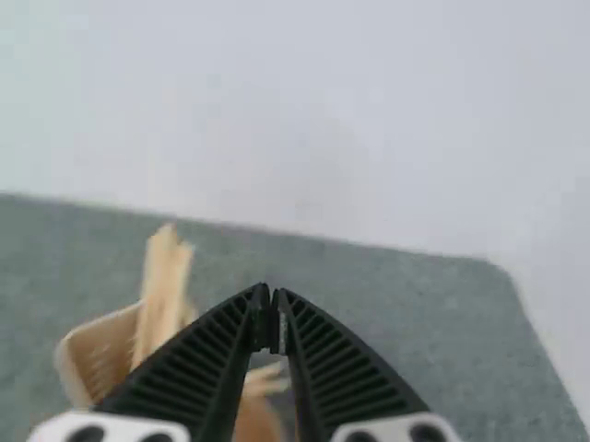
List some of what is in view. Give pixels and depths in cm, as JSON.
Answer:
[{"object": "white wall", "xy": [295, 110], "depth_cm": 45.9}, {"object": "basket", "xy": [93, 354], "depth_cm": 26.7}]

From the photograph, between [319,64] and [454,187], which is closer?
[319,64]

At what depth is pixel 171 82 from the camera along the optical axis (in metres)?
0.42

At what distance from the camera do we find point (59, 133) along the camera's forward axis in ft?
1.48

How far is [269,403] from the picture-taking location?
0.41 metres

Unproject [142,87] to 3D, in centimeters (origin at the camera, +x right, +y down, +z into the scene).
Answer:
(-16.4, -13.7, 42.4)

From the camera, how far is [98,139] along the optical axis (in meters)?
0.46

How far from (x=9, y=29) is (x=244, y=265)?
1.107 ft

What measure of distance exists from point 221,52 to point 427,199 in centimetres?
32.9

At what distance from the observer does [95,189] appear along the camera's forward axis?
0.51m

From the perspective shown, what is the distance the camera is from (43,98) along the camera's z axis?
423 millimetres

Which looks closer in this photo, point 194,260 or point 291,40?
point 291,40

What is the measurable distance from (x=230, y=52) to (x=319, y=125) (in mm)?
125

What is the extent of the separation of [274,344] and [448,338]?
18.28 inches

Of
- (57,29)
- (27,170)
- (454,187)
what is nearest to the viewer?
(57,29)

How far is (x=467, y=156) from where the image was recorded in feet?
1.73

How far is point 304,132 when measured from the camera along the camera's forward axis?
0.48m

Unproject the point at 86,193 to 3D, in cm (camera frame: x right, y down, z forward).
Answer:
(-26.6, -3.4, 51.0)
